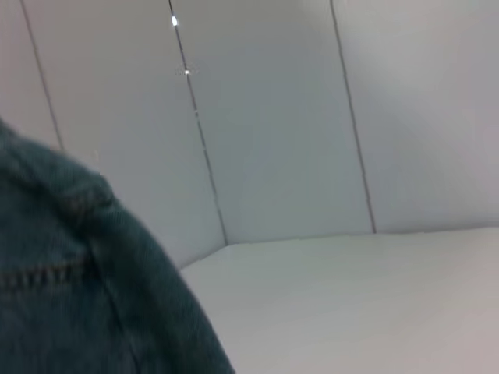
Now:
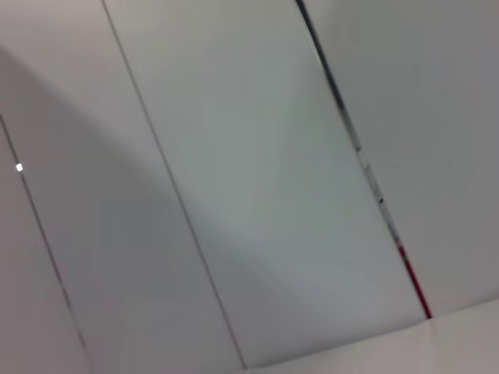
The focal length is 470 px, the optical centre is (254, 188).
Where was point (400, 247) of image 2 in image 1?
out of view
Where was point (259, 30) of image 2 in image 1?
out of view
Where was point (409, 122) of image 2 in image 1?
out of view
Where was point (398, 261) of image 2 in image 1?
out of view
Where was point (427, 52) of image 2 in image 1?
out of view
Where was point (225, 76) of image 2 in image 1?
out of view
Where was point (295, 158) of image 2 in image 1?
out of view
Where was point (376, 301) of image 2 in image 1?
out of view
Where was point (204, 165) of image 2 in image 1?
out of view
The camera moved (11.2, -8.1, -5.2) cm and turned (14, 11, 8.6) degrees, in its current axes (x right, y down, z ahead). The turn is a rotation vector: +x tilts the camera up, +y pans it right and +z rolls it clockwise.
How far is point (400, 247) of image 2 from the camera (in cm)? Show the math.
Match in image 1: out of view, so can't triangulate
Depth by eye ≈ 72.6 cm
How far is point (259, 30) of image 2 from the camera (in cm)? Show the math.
Match in image 1: out of view, so can't triangulate
Depth by eye ≈ 73.9 cm
